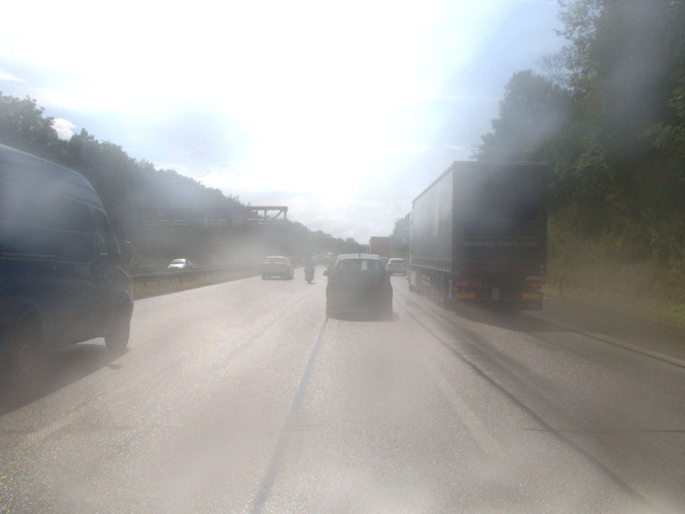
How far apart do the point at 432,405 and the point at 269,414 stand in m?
1.67

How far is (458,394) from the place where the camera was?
806cm

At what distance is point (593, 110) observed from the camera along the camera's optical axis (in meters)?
36.6

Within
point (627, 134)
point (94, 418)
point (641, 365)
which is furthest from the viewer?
point (627, 134)

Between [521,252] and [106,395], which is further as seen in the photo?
[521,252]

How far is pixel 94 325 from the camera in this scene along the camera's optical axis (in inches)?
410

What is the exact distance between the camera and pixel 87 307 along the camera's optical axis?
1011 centimetres

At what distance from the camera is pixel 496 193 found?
1922cm

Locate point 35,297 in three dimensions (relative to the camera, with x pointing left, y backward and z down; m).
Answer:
(3.45, -8.37, 0.43)

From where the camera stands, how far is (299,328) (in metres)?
15.7

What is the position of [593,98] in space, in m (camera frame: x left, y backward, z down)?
(-12.47, -36.03, -7.48)

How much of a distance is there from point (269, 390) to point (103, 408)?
185cm

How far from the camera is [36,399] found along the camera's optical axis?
7884 mm

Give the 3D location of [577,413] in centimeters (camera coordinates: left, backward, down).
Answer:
(-234, -722, 148)

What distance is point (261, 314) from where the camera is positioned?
63.5 feet

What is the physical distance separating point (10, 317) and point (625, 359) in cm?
854

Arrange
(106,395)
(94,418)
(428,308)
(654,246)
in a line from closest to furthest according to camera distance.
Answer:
(94,418) → (106,395) → (428,308) → (654,246)

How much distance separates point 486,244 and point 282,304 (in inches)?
282

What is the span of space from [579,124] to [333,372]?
29.0 metres

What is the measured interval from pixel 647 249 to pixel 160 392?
2894 centimetres

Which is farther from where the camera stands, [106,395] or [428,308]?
[428,308]

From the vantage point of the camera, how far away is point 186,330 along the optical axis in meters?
15.1
